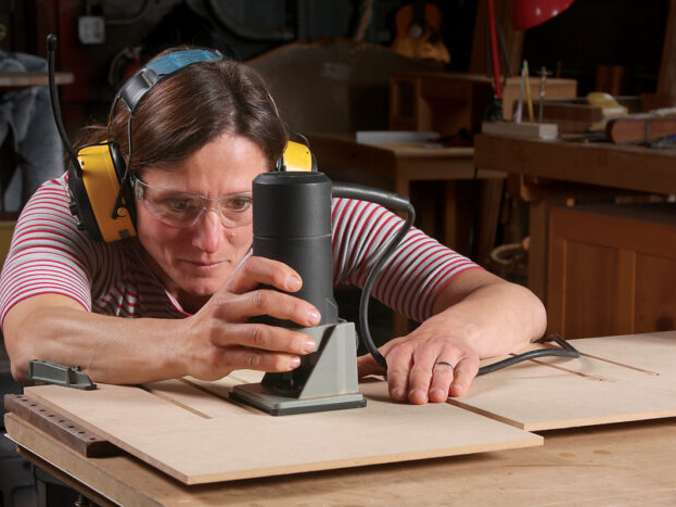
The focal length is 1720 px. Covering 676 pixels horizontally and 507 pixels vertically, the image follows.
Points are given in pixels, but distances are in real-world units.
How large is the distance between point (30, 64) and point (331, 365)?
684 cm

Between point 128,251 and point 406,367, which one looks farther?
point 128,251

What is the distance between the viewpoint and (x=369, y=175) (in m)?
7.34

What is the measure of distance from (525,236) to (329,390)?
7.13 metres

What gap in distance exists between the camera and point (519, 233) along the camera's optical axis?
27.1 feet

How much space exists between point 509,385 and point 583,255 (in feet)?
6.94

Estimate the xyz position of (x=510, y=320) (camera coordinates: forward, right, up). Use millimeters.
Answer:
(2138, 214, -83)

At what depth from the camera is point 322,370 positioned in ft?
5.38

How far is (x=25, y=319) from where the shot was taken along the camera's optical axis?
2.05 metres

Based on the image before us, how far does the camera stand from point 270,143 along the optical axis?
2.25 metres

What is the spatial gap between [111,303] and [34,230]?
0.74 feet

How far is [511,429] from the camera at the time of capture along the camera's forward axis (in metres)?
1.53

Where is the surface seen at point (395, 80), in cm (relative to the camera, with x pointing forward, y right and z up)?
(768, 26, 77)

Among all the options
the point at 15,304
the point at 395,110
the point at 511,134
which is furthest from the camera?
the point at 395,110

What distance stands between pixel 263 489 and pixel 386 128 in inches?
265

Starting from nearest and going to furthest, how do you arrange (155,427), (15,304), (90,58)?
1. (155,427)
2. (15,304)
3. (90,58)

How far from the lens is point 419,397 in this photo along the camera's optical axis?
1.69 metres

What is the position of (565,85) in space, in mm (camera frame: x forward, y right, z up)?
(6417, 848, 626)

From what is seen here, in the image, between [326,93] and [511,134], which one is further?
[326,93]

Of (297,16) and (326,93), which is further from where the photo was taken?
(297,16)

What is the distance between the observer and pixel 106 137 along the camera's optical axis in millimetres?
2469

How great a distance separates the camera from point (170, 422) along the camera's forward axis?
5.00 feet

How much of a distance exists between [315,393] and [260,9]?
26.4 ft
